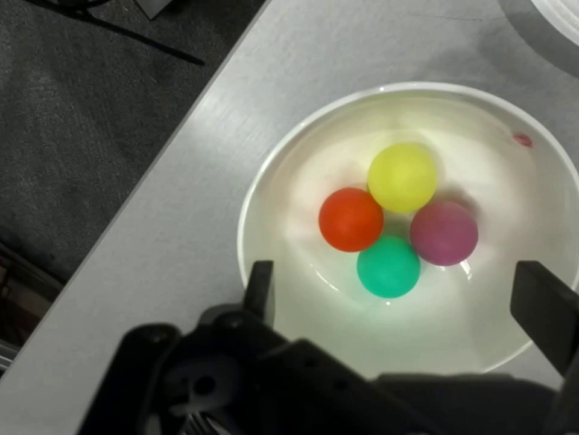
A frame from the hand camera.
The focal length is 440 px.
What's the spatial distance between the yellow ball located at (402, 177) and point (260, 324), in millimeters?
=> roughly 154 mm
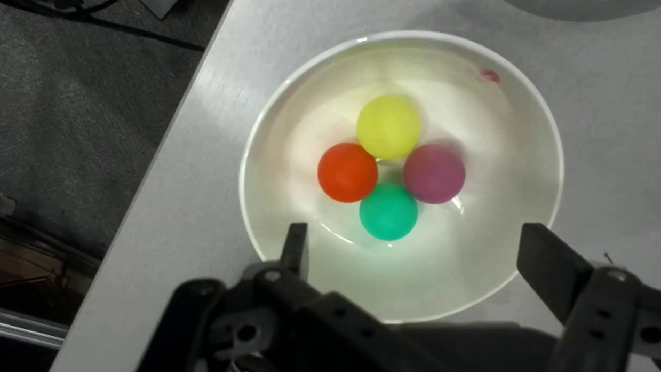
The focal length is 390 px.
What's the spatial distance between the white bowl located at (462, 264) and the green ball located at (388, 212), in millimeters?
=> roughly 61 mm
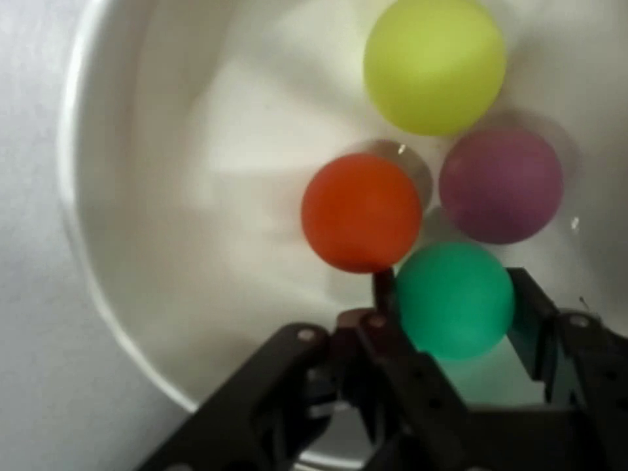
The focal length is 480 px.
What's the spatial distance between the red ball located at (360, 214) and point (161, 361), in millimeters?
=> roughly 66 mm
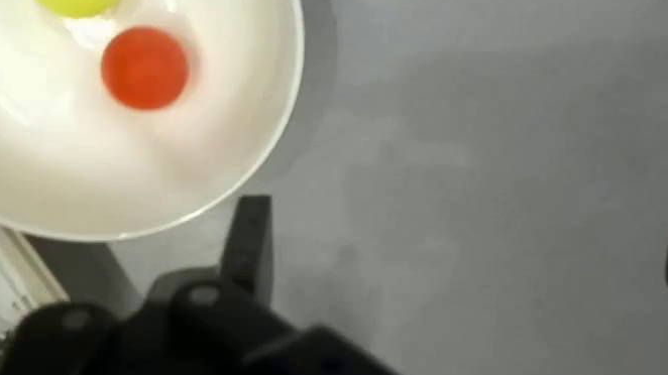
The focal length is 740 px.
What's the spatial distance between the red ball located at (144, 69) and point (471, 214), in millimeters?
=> roughly 199 mm
